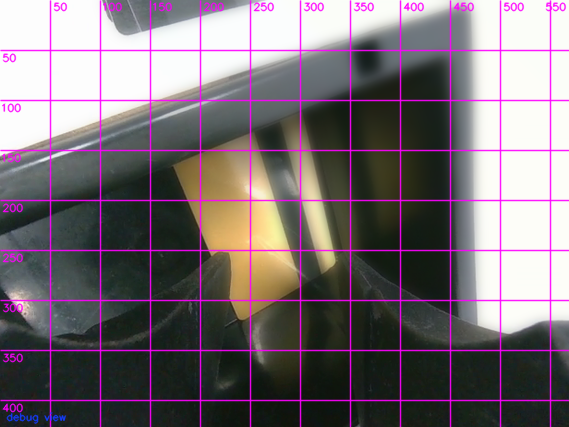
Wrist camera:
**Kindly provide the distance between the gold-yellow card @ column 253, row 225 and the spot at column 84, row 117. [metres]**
0.077 metres

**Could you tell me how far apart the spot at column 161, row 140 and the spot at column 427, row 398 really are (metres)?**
0.063 metres

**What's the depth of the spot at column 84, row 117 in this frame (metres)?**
0.123 metres

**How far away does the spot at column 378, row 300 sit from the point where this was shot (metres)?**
0.092 metres

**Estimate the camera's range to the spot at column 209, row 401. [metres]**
0.107 metres

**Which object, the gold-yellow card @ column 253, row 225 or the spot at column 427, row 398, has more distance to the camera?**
The gold-yellow card @ column 253, row 225

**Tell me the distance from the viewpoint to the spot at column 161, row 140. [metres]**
0.064 metres

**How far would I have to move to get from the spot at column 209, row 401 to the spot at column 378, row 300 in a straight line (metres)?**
0.060 metres

